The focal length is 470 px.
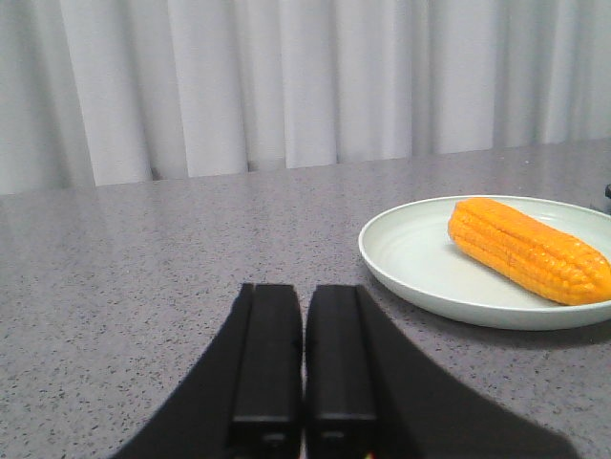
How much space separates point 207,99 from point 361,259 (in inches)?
15.39

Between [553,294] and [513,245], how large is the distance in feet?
0.131

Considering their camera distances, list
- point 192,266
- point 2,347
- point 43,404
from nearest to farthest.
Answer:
point 43,404 → point 2,347 → point 192,266

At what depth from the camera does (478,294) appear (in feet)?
1.024

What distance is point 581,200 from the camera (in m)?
0.472

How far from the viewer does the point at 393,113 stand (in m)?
0.689

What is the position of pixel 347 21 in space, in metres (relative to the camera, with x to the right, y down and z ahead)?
(0.057, -0.260, 0.656)

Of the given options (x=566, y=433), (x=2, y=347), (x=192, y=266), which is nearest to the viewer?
(x=566, y=433)

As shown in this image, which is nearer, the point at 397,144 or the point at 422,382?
the point at 422,382

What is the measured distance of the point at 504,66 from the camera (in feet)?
2.299

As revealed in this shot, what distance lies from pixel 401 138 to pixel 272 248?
1.179ft

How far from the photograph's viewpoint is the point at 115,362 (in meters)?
0.278

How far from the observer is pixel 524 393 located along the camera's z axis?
226 mm

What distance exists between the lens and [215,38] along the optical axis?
0.642 meters

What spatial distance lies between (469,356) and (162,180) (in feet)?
1.852

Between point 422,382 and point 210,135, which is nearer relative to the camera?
point 422,382

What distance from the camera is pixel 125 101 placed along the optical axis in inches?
26.50

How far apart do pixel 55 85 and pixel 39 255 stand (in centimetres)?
33.0

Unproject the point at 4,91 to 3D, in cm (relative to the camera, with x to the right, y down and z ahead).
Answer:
(-42.2, -16.3, 65.9)

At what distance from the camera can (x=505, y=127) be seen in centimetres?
72.7

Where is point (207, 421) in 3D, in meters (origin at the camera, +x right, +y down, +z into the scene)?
(-0.014, 0.030, 0.067)

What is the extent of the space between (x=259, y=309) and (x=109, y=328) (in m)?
0.254

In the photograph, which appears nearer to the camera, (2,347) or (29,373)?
(29,373)
